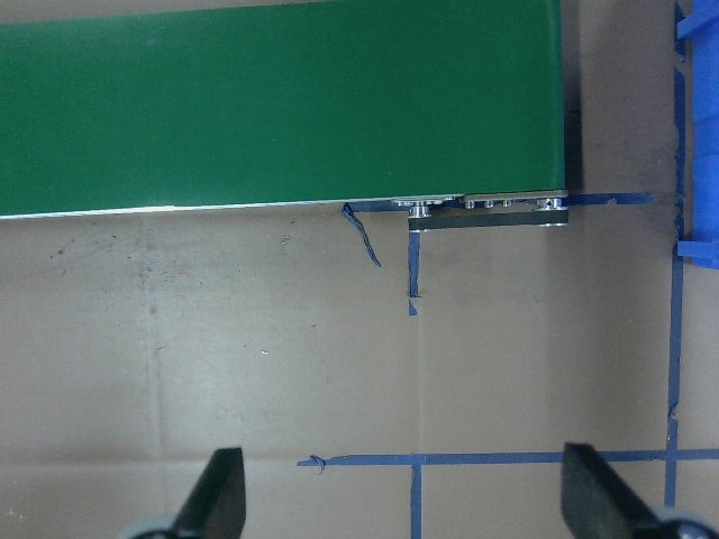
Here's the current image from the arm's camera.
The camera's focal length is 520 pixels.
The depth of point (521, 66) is 393 mm.
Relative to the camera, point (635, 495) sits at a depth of 117 mm.
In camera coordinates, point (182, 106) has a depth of 404 mm.
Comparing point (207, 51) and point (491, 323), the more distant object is point (491, 323).
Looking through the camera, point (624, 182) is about 467 mm away.
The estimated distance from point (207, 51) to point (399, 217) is 208 mm.
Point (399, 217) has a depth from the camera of 475 mm.
